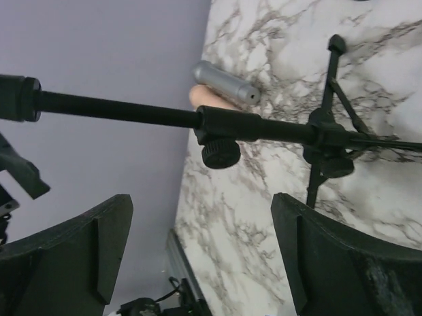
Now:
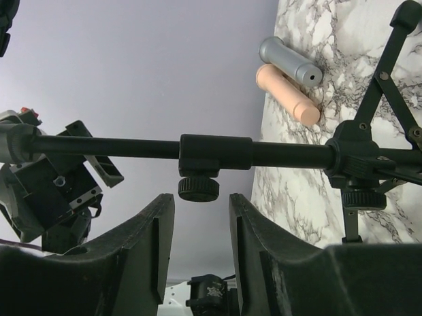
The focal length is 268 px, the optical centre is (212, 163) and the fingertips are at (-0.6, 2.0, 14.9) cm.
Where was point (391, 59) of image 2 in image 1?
[334, 71]
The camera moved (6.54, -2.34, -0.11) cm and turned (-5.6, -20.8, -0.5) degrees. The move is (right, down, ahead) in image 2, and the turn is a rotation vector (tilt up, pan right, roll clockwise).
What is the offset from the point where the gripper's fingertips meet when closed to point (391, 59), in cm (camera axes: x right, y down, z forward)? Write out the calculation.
Match in image 1: (334, 71)
Lens distortion: small
With the camera's turn undone = (334, 71) rotated by (5.6, 20.8, 0.5) degrees = (495, 9)
Parallax in x = 495 - 391 = 104 px
Pixels from centre = 495 - 212 = 283 px
Depth = (focal length * move right - pixels from centre * move ahead) / parallax = (268 * 6.54 - 283 * (-0.11)) / 104 = (1752.72 - (-31.13)) / 104 = 1783.85 / 104 = 17.2 cm
Right of the camera: about 11.7 cm
Down from the camera: about -6.7 cm
From the fingertips = (right, down, depth) - fingertips = (11.7, -6.7, 17.2) - (-0.6, 2.0, 14.9) = (12.3, -8.7, 2.3) cm
If I closed now, would that point be between the fingertips? no
